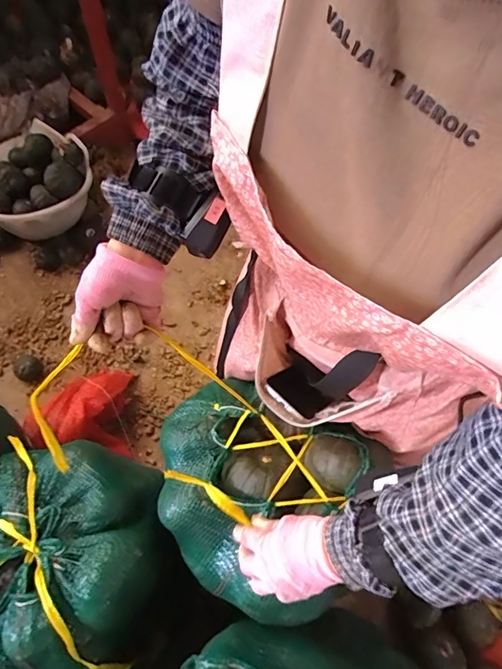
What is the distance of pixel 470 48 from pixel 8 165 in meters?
1.436

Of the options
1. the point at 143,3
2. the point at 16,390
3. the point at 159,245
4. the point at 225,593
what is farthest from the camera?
the point at 143,3

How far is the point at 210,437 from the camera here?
591mm

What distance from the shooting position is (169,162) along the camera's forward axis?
0.385m

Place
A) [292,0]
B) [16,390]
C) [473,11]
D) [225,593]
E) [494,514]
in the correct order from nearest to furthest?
[473,11] < [292,0] < [494,514] < [225,593] < [16,390]

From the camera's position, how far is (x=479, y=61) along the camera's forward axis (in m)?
0.165

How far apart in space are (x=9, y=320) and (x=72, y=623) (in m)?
1.021

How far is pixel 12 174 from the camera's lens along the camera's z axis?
1.261 m

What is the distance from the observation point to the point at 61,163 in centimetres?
129.1

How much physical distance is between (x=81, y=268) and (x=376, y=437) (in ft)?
3.780

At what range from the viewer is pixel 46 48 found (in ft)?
5.058

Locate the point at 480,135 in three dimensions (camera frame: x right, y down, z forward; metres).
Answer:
(0.087, -0.076, 0.173)

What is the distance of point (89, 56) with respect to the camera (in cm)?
153.9

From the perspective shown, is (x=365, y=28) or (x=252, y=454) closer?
(x=365, y=28)

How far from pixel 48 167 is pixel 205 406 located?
1.034 metres

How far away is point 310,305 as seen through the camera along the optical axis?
29.0 centimetres

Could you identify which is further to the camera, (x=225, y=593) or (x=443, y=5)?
(x=225, y=593)

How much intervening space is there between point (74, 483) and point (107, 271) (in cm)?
35.6

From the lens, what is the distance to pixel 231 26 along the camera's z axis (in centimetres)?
22.4

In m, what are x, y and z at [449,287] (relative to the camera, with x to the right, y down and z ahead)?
(0.091, -0.021, 0.206)

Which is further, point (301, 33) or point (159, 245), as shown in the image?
point (159, 245)

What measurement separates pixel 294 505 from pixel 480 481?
32.1 cm

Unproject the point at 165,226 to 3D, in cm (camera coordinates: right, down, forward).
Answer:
(-7.7, -9.5, 38.0)
